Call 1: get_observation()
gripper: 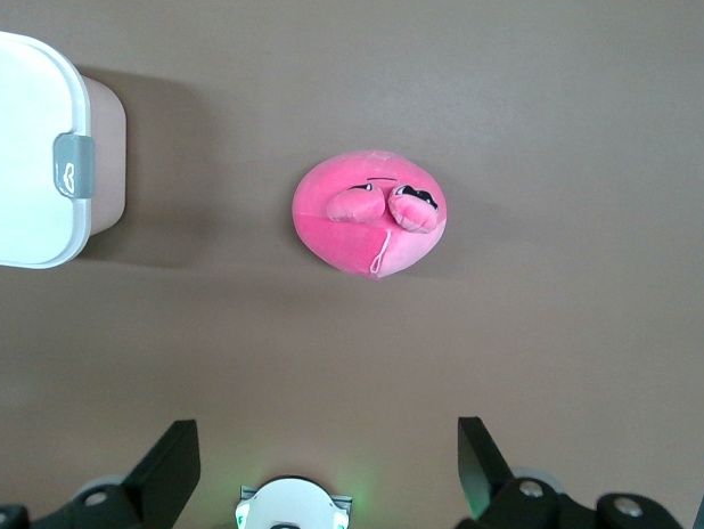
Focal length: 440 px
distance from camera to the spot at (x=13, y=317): 26.2 inches
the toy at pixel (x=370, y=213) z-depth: 16.9 inches
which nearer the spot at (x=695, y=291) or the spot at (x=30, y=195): the spot at (x=30, y=195)
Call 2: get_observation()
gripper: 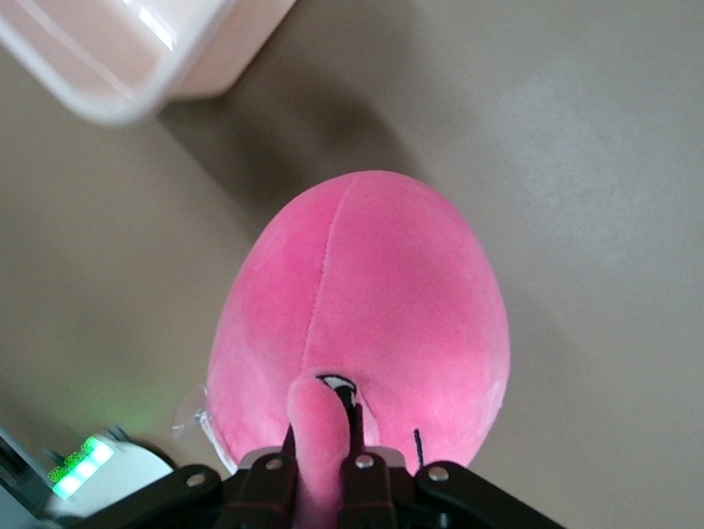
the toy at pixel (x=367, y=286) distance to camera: 6.8 inches
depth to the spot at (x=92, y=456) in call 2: 24.5 inches
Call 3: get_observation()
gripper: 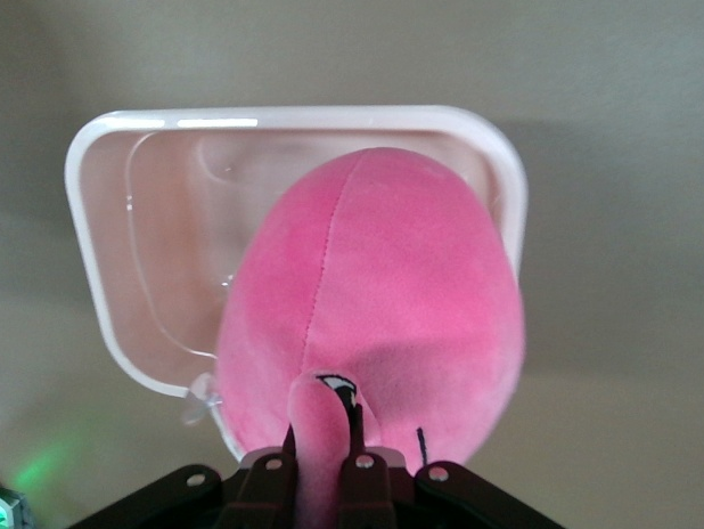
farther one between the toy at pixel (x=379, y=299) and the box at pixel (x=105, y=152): the box
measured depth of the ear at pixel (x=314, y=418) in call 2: 4.8 inches
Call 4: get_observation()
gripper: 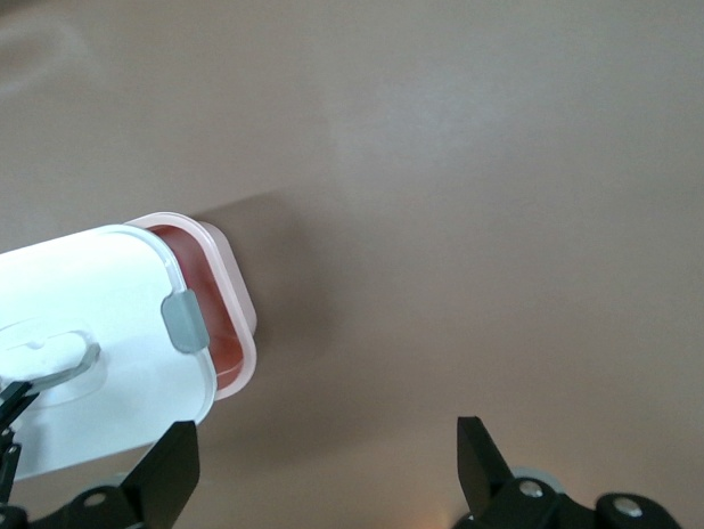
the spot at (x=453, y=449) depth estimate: 28.3 inches
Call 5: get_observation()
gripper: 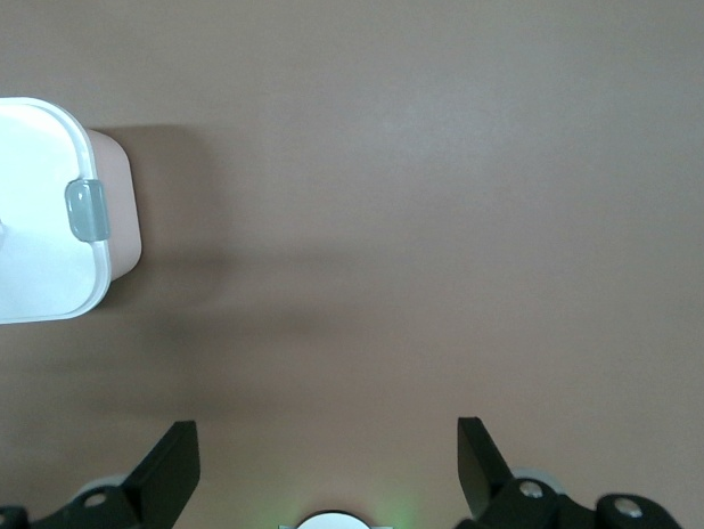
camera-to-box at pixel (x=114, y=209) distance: 21.0 inches
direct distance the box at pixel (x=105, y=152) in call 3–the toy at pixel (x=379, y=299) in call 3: 10.8 inches
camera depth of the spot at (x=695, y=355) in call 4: 26.7 inches
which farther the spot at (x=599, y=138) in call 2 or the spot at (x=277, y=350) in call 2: the spot at (x=599, y=138) in call 2
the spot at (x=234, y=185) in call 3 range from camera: 17.8 inches
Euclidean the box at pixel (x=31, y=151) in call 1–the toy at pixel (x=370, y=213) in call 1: 14.1 inches
